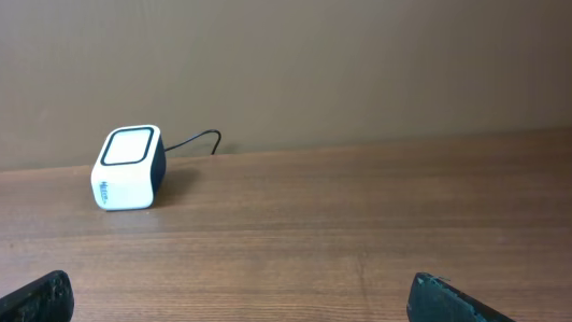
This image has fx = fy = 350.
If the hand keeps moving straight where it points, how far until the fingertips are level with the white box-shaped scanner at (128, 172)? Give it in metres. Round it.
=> I'd say 0.36 m.
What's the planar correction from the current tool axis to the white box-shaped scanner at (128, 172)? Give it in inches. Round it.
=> It's 6 in to the left and 6 in down.
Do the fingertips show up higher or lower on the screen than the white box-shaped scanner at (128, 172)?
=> In the image, the fingertips appear lower than the white box-shaped scanner at (128, 172).
